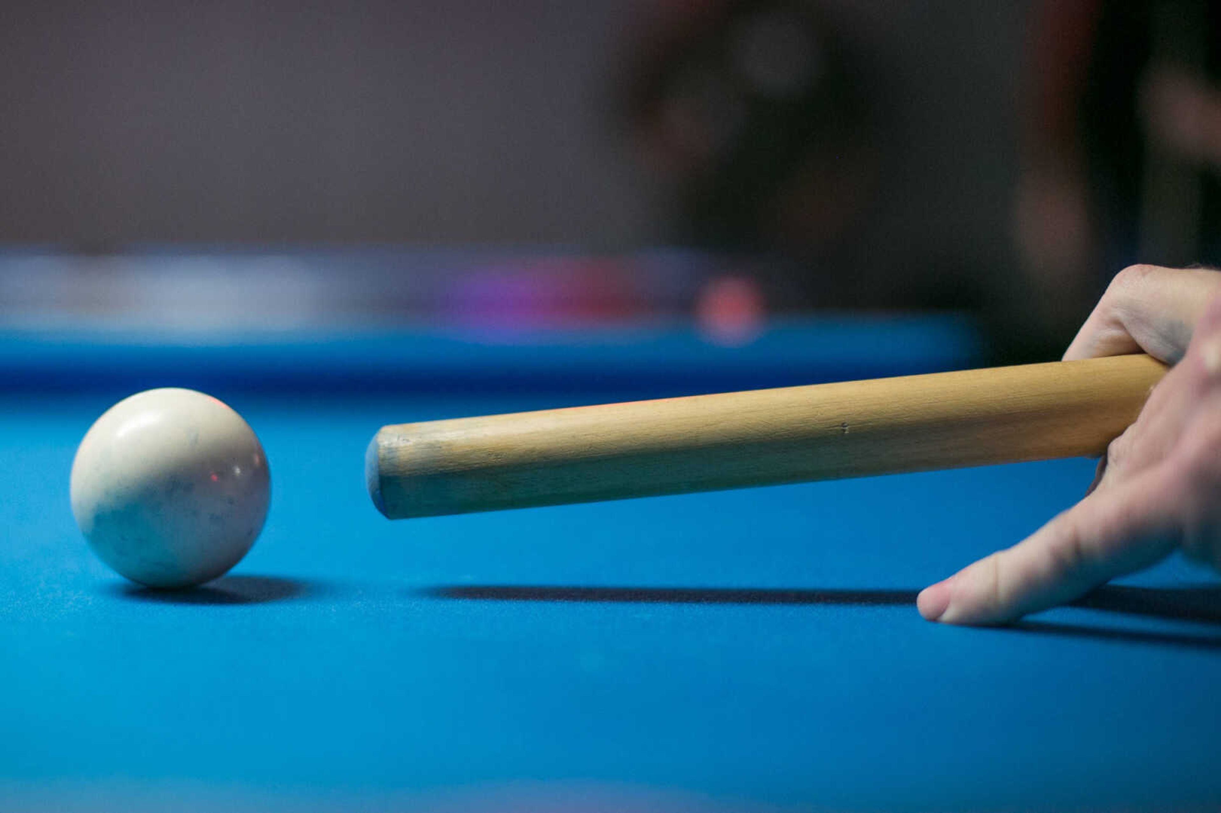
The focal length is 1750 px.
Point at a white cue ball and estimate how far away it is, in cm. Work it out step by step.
Location: (171, 487)
Opposite edges: (115, 404), (225, 570)
Size in pixels = √((225 - 115)² + (570 - 404)²) = 199 px
Real size ≈ 6.0 cm
Distance from the camera = focal length · real size / size in pixels = 1750 · 6.0 / 199 = 52.8 cm
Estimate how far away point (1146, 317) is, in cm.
53.4
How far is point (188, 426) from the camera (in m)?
0.53
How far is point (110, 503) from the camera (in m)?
0.52
